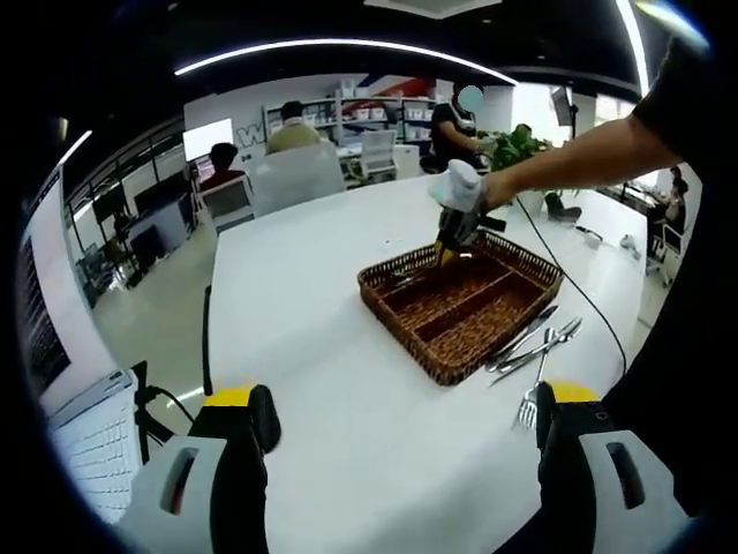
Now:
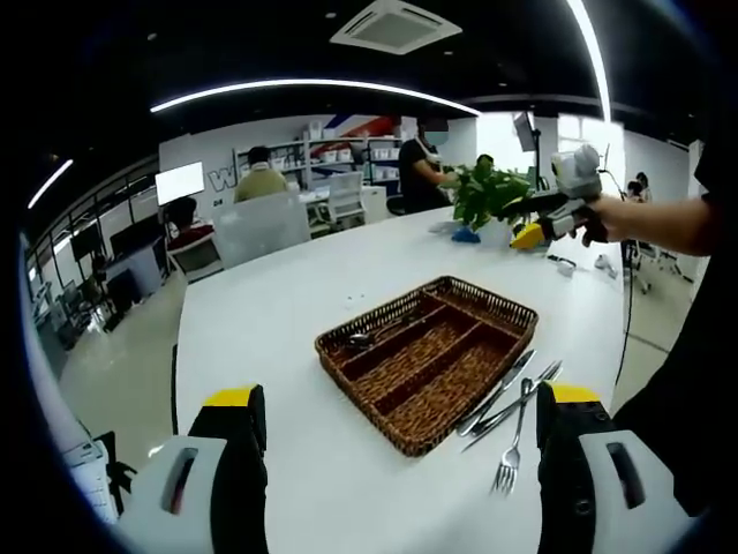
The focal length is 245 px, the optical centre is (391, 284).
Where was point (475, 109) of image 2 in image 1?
[512, 78]
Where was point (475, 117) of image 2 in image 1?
[512, 86]
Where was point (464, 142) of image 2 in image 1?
[499, 109]
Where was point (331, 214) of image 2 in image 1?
[363, 169]
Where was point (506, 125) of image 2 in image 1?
[544, 96]
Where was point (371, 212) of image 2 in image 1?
[404, 170]
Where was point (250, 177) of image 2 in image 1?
[282, 131]
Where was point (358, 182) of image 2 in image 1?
[390, 140]
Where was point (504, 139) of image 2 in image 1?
[541, 110]
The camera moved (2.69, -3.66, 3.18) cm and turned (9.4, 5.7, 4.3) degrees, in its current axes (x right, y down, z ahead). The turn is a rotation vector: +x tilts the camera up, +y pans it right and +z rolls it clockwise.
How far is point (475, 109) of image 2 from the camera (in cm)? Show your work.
In image 1: (512, 78)
Lens distortion: too large to triangulate
Depth by eye ≈ 450.5 cm
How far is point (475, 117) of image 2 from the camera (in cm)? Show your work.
In image 1: (512, 86)
Lens distortion: too large to triangulate
Depth by eye ≈ 469.7 cm
